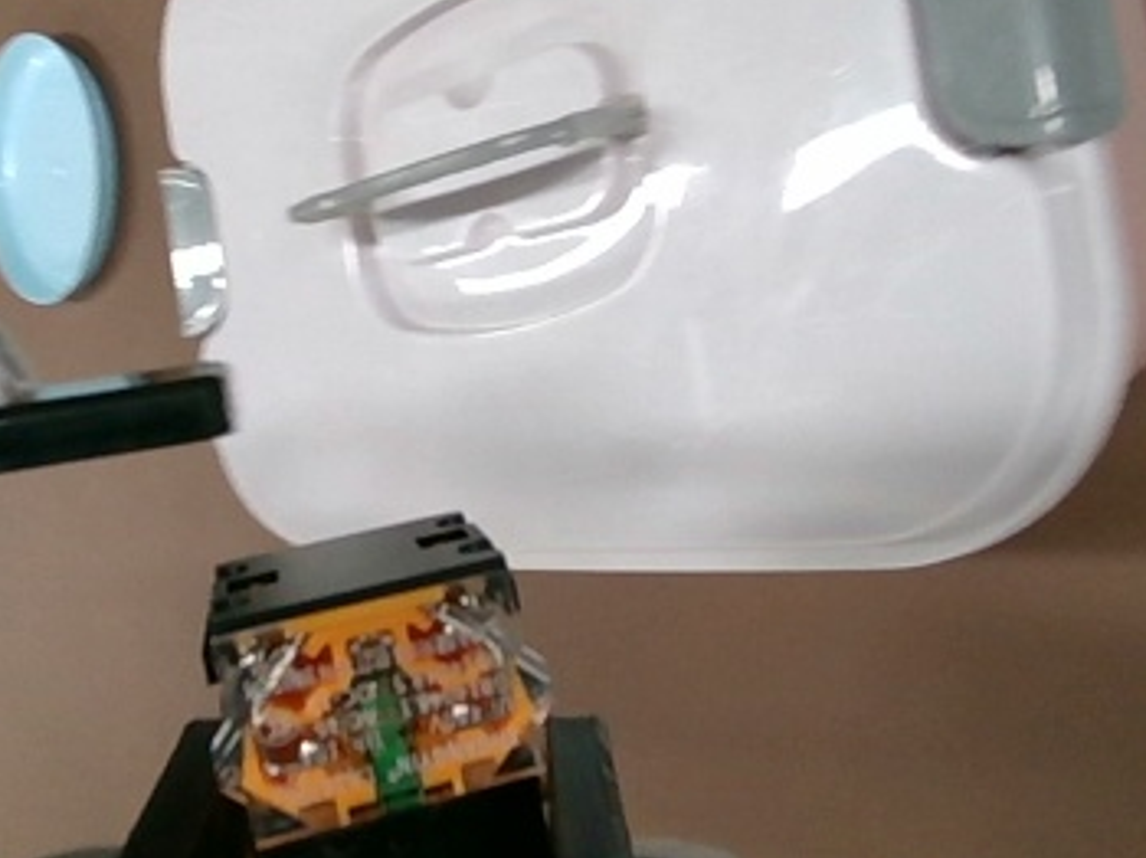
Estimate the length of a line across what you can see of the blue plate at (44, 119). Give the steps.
Real size ≈ 18.3 cm
Opposite edges: (47, 37), (47, 302)
Size in pixels = 302 - 37 = 265 px
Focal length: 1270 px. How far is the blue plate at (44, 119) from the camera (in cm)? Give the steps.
Distance = focal length · real size / size in pixels = 1270 · 18.3 / 265 = 87.7 cm
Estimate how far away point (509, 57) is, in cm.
35.9
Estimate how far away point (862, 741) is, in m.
0.469
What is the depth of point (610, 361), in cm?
33.7
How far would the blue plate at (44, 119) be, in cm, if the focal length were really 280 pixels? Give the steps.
Distance = focal length · real size / size in pixels = 280 · 18.3 / 265 = 19.3 cm
